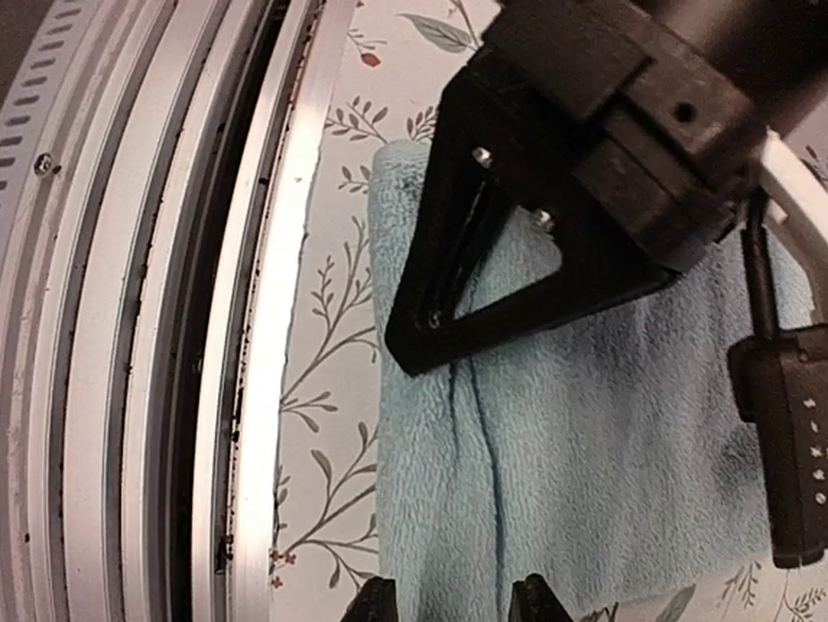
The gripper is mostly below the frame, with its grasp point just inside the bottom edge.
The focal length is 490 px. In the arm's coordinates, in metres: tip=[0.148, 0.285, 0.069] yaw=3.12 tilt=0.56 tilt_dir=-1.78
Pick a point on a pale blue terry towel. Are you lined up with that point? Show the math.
Pale blue terry towel: pixel (581, 454)
Where the gripper would land: (435, 538)
Error right in the image ≈ 0.048 m
Error up in the image ≈ 0.022 m
Image right, in the arm's axes = (cos(yaw), sin(yaw)) = (cos(3.12), sin(3.12)) = (-1.000, 0.022)
Image up, in the arm's axes = (-sin(yaw), cos(yaw)) = (-0.022, -1.000)
Move = error right × image right + error up × image up = 0.048 × (-1.000, 0.022) + 0.022 × (-0.022, -1.000) = (-0.048, -0.021) m
Goal = tip + move = (0.148, 0.285) + (-0.048, -0.021) = (0.100, 0.264) m
Length of the move = √((-0.048)² + (-0.021)²) = 0.052 m
Lined up (within 0.02 m)? 0.052 ≥ 0.02, so no
